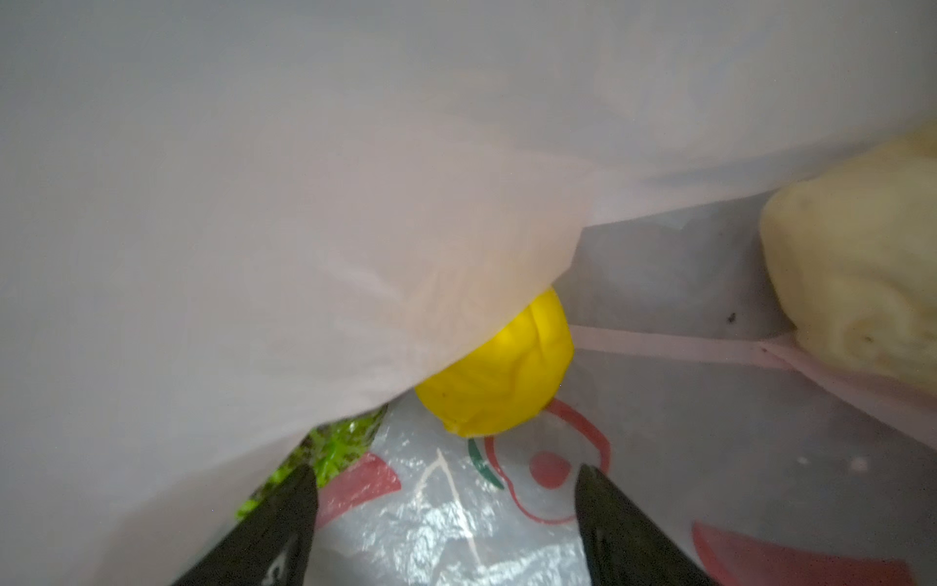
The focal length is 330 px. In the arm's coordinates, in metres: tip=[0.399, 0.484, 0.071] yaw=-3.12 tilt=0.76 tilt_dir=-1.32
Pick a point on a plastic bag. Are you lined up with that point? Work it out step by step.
Plastic bag: at (300, 188)
Spot straight below the gripper: (472, 447)
Gap right in the picture ≈ -0.100 m
Gap up in the picture ≈ 0.132 m
Picture right, in the arm's axes = (cos(yaw), sin(yaw)) = (cos(-3.12), sin(-3.12)) = (-1.000, -0.022)
Picture up, in the arm's axes = (-sin(yaw), cos(yaw)) = (0.022, -1.000)
Move = gap right × picture right + gap up × picture up = -0.100 × (-1.000, -0.022) + 0.132 × (0.022, -1.000) = (0.103, -0.130) m
New position = tip + move = (0.399, 0.484) + (0.103, -0.130) = (0.502, 0.354) m
Length of the move = √(0.103² + (-0.130)²) = 0.166 m
Lined up (within 0.02 m)? 0.166 ≥ 0.02, so no
